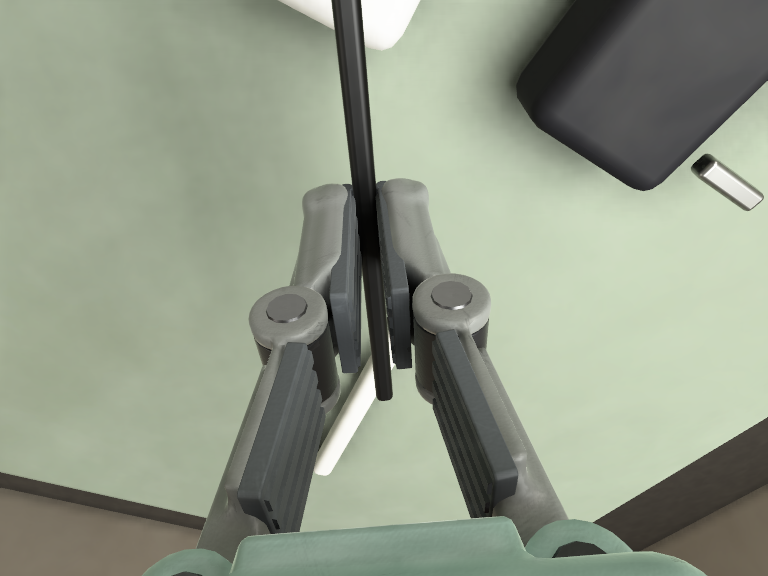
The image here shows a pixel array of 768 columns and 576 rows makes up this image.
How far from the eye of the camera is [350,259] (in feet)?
0.386

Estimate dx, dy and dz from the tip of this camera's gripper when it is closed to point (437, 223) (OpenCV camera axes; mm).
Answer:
(27, -19, 100)

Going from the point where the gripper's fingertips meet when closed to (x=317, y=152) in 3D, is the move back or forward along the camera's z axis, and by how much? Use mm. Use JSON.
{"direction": "forward", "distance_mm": 75}

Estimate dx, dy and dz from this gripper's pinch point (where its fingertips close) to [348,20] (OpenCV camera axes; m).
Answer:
(-0.004, -0.045, -0.027)

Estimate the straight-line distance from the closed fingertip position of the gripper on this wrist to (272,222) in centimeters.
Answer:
10.7

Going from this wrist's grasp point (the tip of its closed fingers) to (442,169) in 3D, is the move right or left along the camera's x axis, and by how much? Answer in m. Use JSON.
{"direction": "right", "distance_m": 0.027}

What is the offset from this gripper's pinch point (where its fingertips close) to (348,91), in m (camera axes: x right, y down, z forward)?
(-0.004, -0.034, -0.017)

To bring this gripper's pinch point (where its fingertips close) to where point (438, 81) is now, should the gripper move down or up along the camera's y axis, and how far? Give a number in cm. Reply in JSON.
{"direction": "up", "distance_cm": 6.6}

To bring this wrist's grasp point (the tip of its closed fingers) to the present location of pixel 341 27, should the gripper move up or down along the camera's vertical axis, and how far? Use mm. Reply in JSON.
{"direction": "up", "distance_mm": 44}

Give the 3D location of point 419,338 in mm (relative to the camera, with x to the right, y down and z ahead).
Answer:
(7, 10, 105)

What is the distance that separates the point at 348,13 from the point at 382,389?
11.8 centimetres

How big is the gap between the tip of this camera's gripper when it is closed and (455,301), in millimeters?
41

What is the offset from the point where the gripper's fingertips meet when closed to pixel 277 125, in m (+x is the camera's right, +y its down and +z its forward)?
(-0.037, -0.052, 0.068)

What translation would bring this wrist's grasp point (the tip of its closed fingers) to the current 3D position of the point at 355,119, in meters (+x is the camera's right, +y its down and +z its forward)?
(-0.003, -0.029, -0.013)

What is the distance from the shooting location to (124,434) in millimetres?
322

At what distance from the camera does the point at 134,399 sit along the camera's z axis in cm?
30.2

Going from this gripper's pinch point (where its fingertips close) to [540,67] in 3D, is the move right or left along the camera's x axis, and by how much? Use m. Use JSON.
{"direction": "right", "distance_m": 0.055}

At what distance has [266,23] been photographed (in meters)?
0.181
